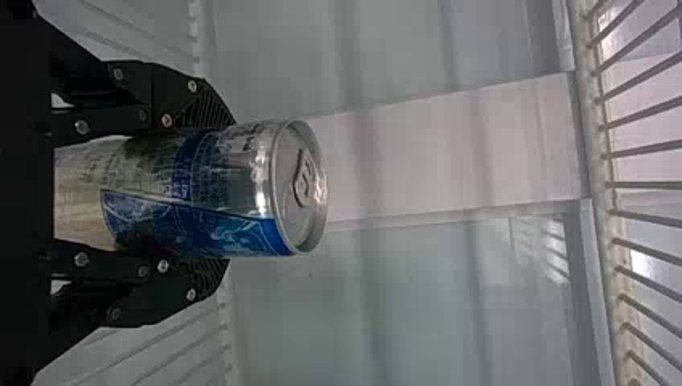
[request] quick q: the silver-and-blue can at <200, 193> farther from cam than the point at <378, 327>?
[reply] Nope.
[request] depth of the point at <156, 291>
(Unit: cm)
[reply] Depth: 12.4 cm.
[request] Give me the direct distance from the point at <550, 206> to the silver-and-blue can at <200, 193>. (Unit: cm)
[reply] ~22.9 cm
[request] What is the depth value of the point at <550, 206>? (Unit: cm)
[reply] Around 24.3 cm.
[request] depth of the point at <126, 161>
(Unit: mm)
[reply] Approximately 134 mm.
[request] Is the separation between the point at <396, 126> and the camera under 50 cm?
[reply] Yep.
